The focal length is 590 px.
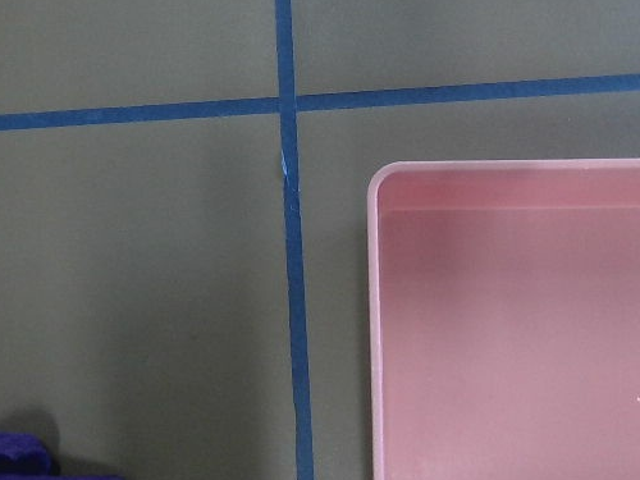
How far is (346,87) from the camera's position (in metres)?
0.363

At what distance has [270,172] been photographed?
0.362 meters

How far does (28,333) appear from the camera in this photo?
36.3 centimetres

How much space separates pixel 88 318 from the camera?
1.188 feet

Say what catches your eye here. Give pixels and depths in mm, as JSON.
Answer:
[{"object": "pink tray", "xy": [543, 333], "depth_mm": 352}]

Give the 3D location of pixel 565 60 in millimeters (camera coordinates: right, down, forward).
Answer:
(150, -110, 360)

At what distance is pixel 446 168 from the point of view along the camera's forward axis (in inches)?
10.11

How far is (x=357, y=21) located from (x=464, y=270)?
16.7cm

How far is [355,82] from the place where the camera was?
36.3 centimetres

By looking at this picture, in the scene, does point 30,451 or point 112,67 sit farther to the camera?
point 112,67

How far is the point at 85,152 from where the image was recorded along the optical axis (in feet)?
1.200

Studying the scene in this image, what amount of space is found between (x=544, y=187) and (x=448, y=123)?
0.269ft

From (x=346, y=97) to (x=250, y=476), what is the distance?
23.5 centimetres

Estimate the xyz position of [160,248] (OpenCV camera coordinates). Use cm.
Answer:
(-9.8, 0.5, 36.3)

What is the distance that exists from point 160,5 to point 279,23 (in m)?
0.077

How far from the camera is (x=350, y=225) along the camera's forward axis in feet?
1.181
